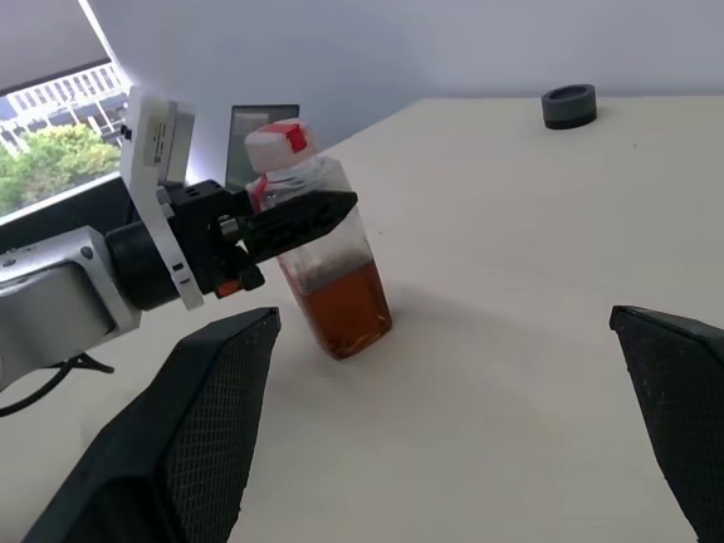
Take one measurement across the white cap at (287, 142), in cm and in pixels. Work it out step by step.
Real size ≈ 3.5 cm
Edge pixels: (249, 155), (309, 135)
Apparent size = √((309 − 249)² + (155 − 135)²) = 63 px
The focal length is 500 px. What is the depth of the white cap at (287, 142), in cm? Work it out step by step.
Distance from the camera = focal length × real size / apparent size = 500 × 3.5 / 63 = 27.8 cm
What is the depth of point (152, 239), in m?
0.26
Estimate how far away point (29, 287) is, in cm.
22.8
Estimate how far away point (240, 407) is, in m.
0.08
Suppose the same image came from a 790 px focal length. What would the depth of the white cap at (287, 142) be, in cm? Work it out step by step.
Distance from the camera = focal length × real size / apparent size = 790 × 3.5 / 63 = 43.9 cm
